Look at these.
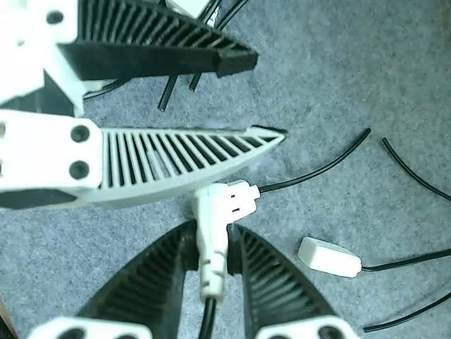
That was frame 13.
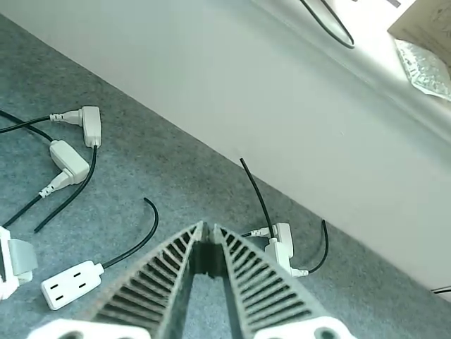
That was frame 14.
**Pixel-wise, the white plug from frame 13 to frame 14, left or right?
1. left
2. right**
1. left

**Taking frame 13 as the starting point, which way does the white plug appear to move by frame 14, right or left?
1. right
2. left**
2. left

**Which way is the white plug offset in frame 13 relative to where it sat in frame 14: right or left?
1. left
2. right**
2. right

